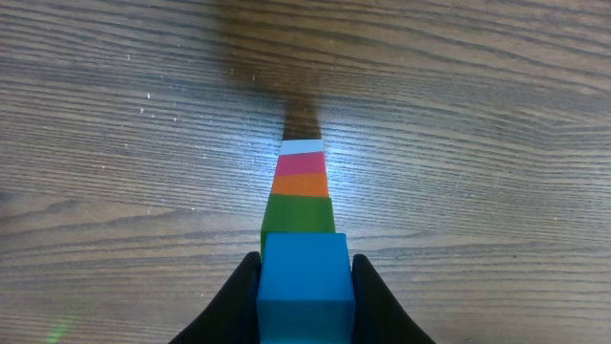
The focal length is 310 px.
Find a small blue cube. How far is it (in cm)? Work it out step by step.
Position in the image: (306, 292)
Edges: (259, 288), (352, 288)
Size in pixels = 352 - 259 = 93 px
Actual size: about 2.3 cm
Depth = focal length * actual size / size in pixels = 310 * 2.3 / 93 = 7.7 cm
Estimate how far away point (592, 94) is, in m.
0.190
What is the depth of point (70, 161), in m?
0.206
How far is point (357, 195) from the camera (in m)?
0.218
